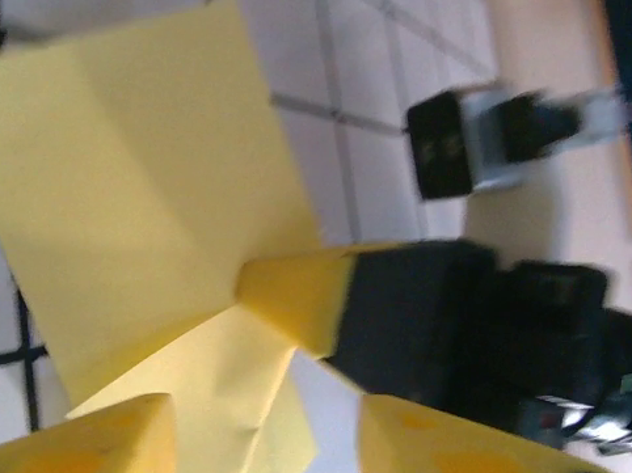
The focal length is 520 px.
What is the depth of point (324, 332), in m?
0.158
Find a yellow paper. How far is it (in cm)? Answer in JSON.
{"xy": [125, 152], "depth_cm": 17.9}
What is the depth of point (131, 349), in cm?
17.4
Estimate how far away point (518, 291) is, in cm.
17.1
